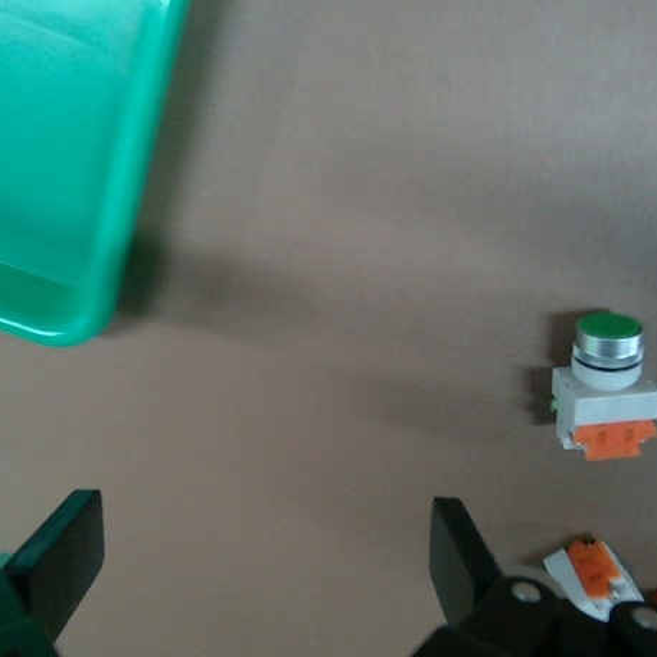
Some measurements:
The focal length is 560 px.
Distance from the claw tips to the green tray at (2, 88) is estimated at 0.205 m.
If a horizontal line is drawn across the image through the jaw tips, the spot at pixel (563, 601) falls below it.
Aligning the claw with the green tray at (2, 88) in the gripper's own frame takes 0.115 m to the left and 0.151 m up.
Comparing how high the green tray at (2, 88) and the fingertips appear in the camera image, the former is higher.
